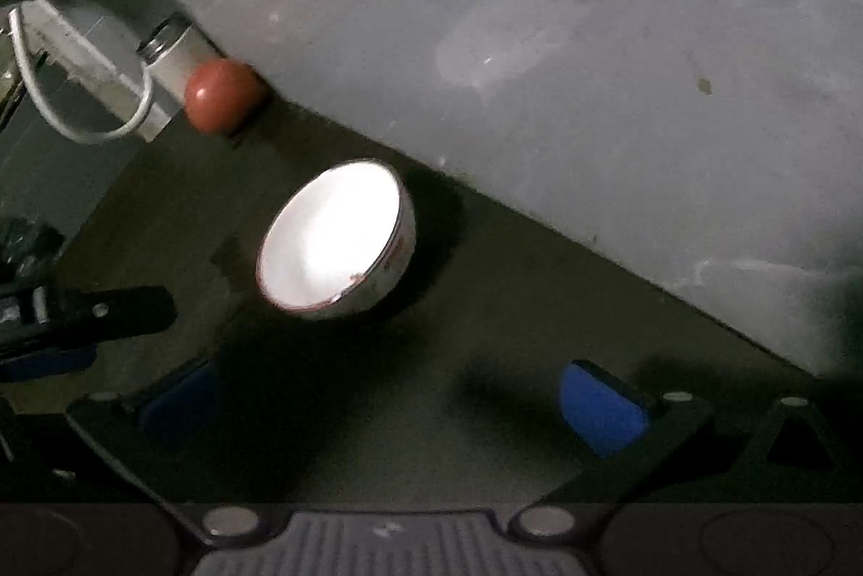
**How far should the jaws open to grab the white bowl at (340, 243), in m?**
I'd estimate 0.084 meters.

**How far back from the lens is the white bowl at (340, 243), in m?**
It's roughly 0.279 meters from the lens.

